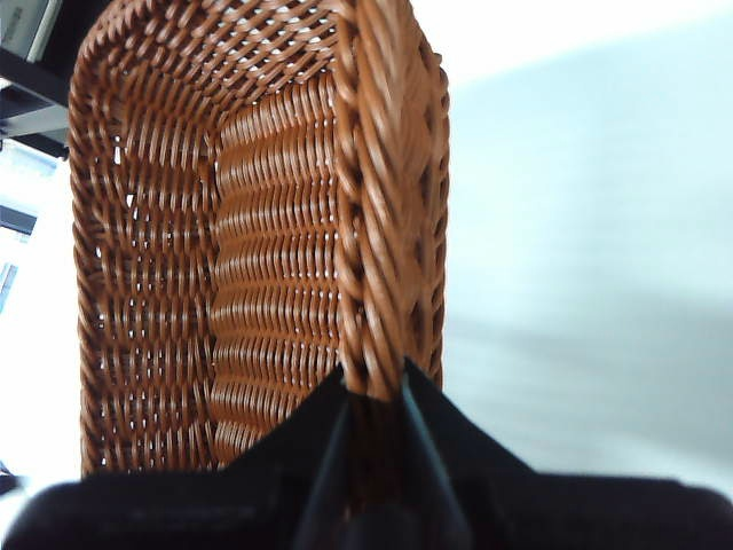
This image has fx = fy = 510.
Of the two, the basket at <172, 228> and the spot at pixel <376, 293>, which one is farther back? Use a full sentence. Seen from the camera, of the basket at <172, 228> and the spot at pixel <376, 293> the further one is the basket at <172, 228>.
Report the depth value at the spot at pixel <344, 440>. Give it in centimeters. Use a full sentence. The spot at pixel <344, 440> is at a depth of 10.3 centimeters.
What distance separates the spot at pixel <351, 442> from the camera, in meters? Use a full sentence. The camera is separated from the spot at pixel <351, 442> by 0.110 meters.
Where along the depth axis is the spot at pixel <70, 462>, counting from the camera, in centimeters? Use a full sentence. The spot at pixel <70, 462> appears at a camera distance of 51.9 centimeters.
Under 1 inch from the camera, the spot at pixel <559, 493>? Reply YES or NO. NO.
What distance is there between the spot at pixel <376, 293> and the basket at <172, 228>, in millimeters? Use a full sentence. The direct distance between the spot at pixel <376, 293> and the basket at <172, 228> works out to 174 millimeters.
